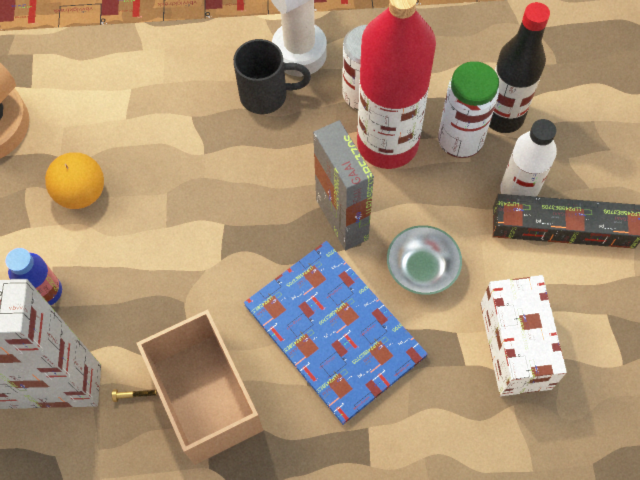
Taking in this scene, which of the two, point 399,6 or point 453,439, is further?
point 453,439

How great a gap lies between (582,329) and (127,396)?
0.58 meters

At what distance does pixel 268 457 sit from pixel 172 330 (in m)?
0.20

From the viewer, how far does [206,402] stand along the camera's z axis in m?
1.11

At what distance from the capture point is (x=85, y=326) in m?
1.16

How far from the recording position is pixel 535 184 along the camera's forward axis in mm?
1158

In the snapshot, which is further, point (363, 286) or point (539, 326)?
point (363, 286)

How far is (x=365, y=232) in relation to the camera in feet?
3.84

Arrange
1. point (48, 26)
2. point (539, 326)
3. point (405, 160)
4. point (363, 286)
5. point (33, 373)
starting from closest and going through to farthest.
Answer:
point (33, 373)
point (539, 326)
point (363, 286)
point (405, 160)
point (48, 26)

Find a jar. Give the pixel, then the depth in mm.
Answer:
(468, 109), 1129 mm

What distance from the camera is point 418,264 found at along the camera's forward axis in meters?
1.18

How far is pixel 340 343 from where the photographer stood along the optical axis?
44.37 inches

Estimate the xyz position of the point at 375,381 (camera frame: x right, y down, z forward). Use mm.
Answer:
(69, 176, 1106)

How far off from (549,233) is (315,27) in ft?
1.48

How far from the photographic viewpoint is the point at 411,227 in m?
1.18

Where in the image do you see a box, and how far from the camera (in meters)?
(522, 336), 1.056 meters

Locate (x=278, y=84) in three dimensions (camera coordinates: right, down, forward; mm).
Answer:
(-58, -216, 1235)

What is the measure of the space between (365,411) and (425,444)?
8.3 centimetres

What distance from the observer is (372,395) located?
1099mm
